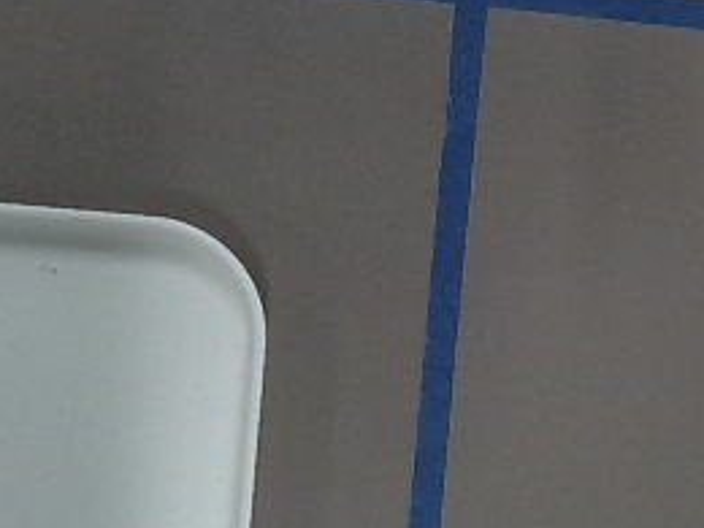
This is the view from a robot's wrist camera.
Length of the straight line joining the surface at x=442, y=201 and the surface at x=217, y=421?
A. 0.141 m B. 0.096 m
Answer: B
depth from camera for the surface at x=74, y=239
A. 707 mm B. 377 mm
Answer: B
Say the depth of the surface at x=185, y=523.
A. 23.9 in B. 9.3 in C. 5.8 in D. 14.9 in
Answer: D
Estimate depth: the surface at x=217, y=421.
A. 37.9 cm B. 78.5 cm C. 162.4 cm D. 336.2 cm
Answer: A
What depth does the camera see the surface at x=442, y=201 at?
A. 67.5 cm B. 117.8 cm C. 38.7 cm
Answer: C
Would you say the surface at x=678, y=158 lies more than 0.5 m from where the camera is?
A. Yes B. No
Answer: B
